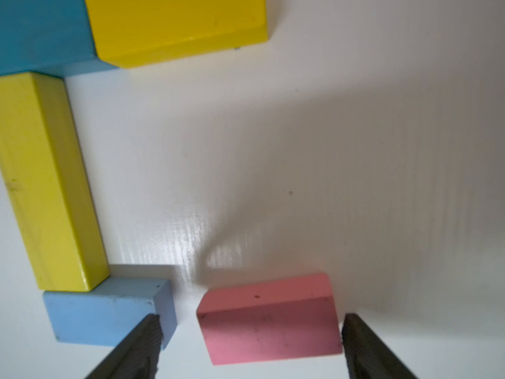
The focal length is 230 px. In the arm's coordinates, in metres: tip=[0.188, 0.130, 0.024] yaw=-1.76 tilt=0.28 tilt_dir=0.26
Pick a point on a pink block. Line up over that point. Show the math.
Pink block: at (273, 320)
Going straight down, the gripper lands at: (248, 330)
Gap right in the picture ≈ 0.011 m
Gap up in the picture ≈ 0.006 m
Picture right, in the arm's axes = (cos(yaw), sin(yaw)) = (cos(-1.76), sin(-1.76)) = (-0.188, -0.982)
Picture up, in the arm's axes = (-sin(yaw), cos(yaw)) = (0.982, -0.188)
Move = gap right * picture right + gap up * picture up = 0.011 * (-0.188, -0.982) + 0.006 * (0.982, -0.188) = (0.004, -0.012) m
New position = tip + move = (0.188, 0.130) + (0.004, -0.012) = (0.192, 0.118) m
Length of the move = sqrt(0.004^2 + (-0.012)^2) = 0.013 m
Lined up before the move (within 0.02 m)? 0.013 < 0.02, so yes
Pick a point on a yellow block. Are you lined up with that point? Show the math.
Yellow block: at (22, 101)
Going straight down, the gripper lands at: (248, 330)
Gap right in the picture ≈ -0.092 m
Gap up in the picture ≈ 0.087 m
Picture right, in the arm's axes = (cos(yaw), sin(yaw)) = (cos(-1.76), sin(-1.76)) = (-0.188, -0.982)
Picture up, in the arm's axes = (-sin(yaw), cos(yaw)) = (0.982, -0.188)
Move = gap right * picture right + gap up * picture up = -0.092 * (-0.188, -0.982) + 0.087 * (0.982, -0.188) = (0.103, 0.074) m
New position = tip + move = (0.188, 0.130) + (0.103, 0.074) = (0.291, 0.204) m
Length of the move = sqrt(0.103^2 + 0.074^2) = 0.127 m
Lined up (within 0.02 m)? 0.127 >= 0.02, so no
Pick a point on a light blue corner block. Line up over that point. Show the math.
Light blue corner block: at (94, 317)
Going straight down, the gripper lands at: (248, 330)
Gap right in the picture ≈ -0.076 m
Gap up in the picture ≈ -0.005 m, ignoring height (the point only appears above the landing spot because of the viewpoint)
Picture right, in the arm's axes = (cos(yaw), sin(yaw)) = (cos(-1.76), sin(-1.76)) = (-0.188, -0.982)
Picture up, in the arm's axes = (-sin(yaw), cos(yaw)) = (0.982, -0.188)
Move = gap right * picture right + gap up * picture up = -0.076 * (-0.188, -0.982) + (-0.005) * (0.982, -0.188) = (0.009, 0.076) m
New position = tip + move = (0.188, 0.130) + (0.009, 0.076) = (0.197, 0.206) m
Length of the move = sqrt(0.009^2 + 0.076^2) = 0.077 m
Lined up before the move (within 0.02 m)? 0.077 >= 0.02, so no
